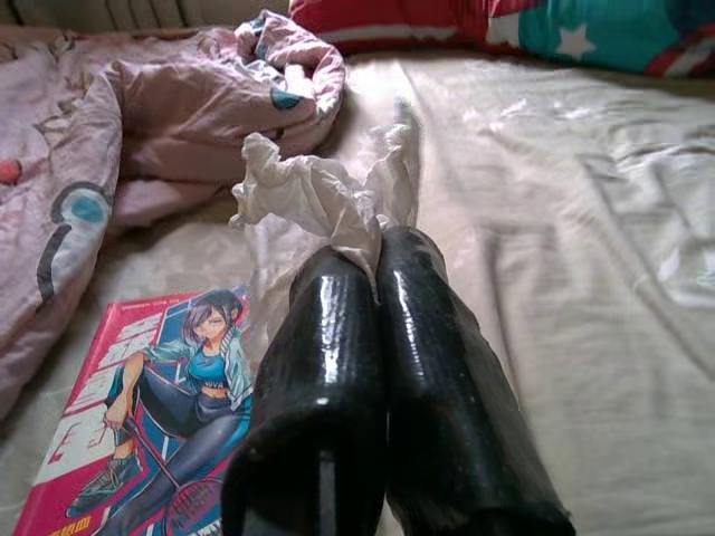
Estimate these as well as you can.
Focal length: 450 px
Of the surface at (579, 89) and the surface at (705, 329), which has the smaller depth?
Of the surface at (579, 89) and the surface at (705, 329), the lower depth value goes to the surface at (705, 329).
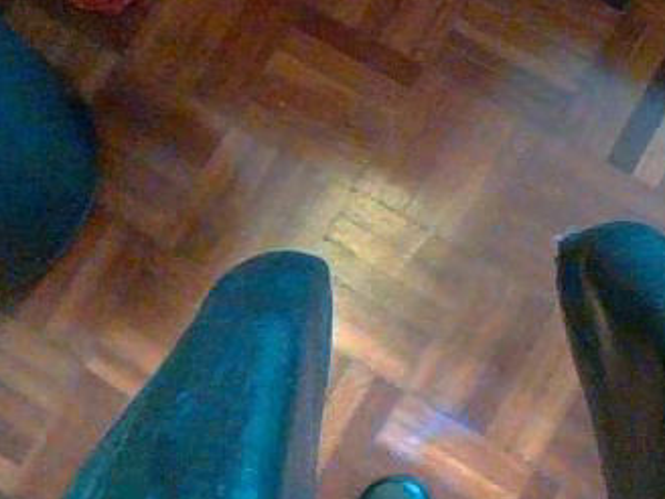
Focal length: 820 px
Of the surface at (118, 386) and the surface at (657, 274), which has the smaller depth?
Of the surface at (118, 386) and the surface at (657, 274), the lower depth value goes to the surface at (657, 274).
